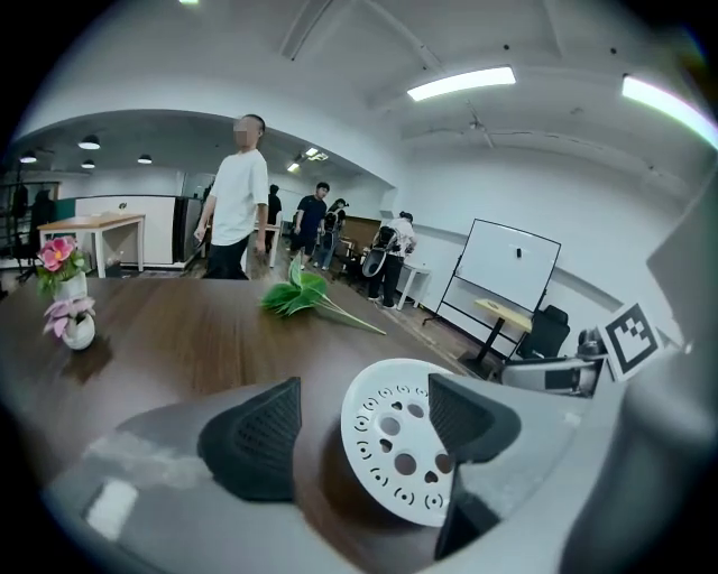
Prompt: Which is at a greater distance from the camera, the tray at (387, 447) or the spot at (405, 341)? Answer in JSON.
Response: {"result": "spot at (405, 341)"}

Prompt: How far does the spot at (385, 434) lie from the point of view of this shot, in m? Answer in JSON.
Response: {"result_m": 0.170}

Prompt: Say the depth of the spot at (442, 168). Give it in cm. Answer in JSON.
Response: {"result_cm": 244.4}

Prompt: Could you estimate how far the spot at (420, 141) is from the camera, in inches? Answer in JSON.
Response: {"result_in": 99.1}

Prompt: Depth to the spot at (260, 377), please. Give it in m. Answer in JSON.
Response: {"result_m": 0.198}

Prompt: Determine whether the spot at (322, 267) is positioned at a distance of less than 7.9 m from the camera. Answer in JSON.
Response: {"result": true}

